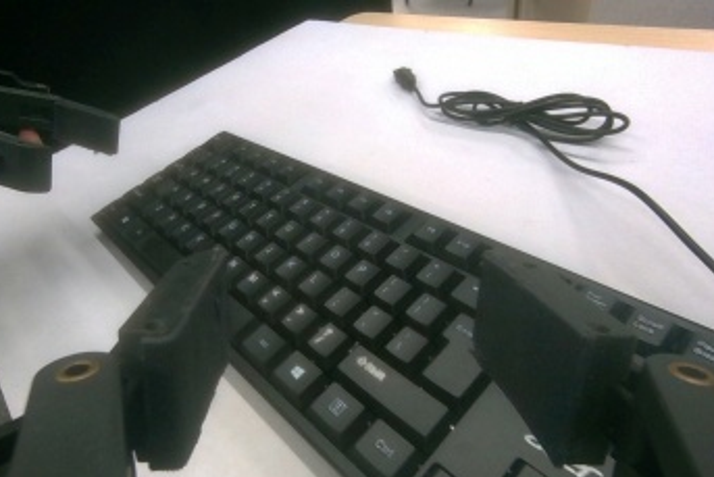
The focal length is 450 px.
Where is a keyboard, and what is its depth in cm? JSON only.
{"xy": [352, 269], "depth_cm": 22.3}
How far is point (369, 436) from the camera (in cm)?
16.3
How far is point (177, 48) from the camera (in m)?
0.597
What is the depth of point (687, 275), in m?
0.203
